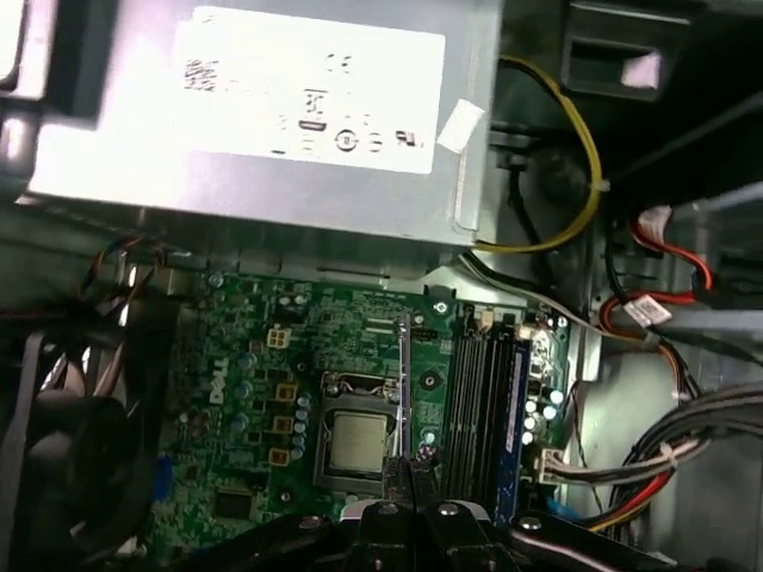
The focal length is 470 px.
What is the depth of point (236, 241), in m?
0.195
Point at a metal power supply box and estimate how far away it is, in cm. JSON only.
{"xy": [292, 116], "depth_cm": 13.7}
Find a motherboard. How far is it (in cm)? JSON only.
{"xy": [284, 390], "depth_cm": 26.9}
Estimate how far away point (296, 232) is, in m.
0.155
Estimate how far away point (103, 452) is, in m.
0.174
